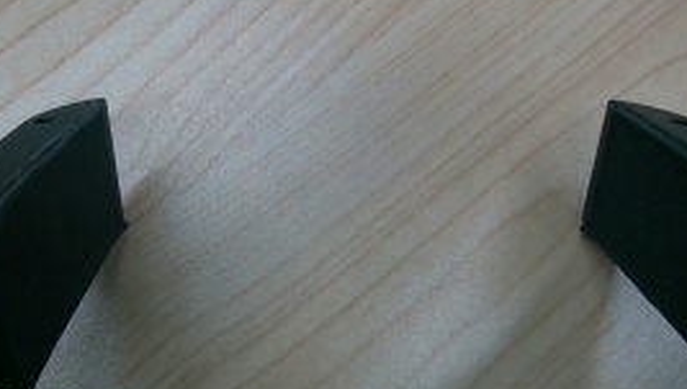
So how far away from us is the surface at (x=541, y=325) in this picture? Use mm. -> 99 millimetres
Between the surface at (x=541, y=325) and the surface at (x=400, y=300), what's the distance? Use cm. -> 2.4 centimetres
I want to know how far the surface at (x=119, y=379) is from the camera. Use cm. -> 9.2 centimetres
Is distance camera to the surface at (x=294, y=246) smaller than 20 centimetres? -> yep
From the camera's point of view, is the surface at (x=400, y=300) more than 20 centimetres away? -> nope
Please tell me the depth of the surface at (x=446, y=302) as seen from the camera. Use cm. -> 9.9 centimetres
